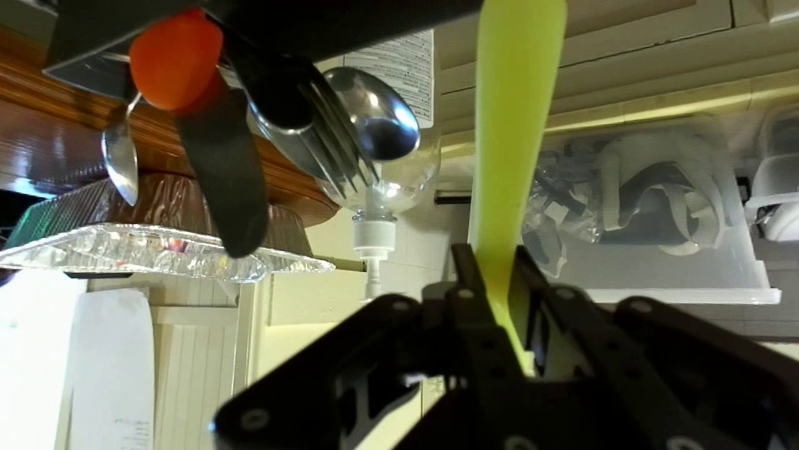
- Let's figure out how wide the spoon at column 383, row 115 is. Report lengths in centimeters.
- It's about 2.6 cm across.
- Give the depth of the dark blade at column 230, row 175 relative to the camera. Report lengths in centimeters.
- It's about 14.1 cm away.
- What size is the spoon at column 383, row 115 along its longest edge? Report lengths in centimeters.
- Maybe 4.6 cm.
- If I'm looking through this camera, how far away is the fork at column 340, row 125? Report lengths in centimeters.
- 20.1 cm, roughly.
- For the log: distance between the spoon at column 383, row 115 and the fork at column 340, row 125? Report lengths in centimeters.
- Estimated: 2.1 cm.
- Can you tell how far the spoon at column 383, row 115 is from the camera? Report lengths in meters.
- Roughly 0.209 m from the viewpoint.
